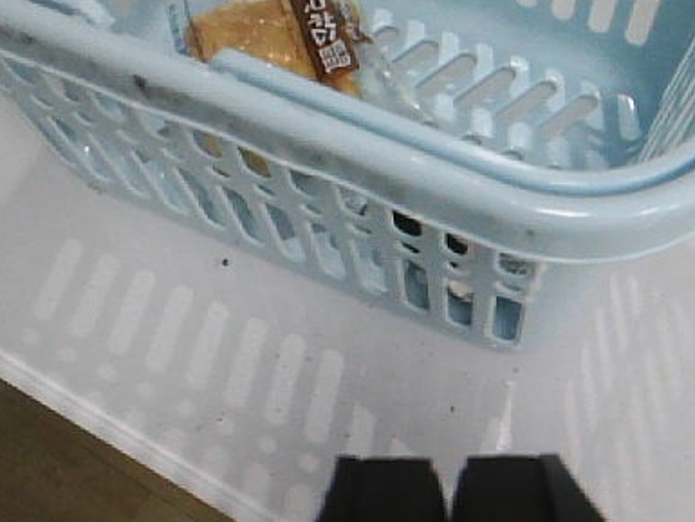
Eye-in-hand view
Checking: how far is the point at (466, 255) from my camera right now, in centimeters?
29.9 cm
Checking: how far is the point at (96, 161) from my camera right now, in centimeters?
39.8 cm
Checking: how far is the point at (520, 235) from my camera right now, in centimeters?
21.6 cm
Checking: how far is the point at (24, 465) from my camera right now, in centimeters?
126.3 cm
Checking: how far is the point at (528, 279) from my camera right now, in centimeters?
29.0 cm
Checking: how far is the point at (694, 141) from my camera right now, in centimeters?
21.4 cm
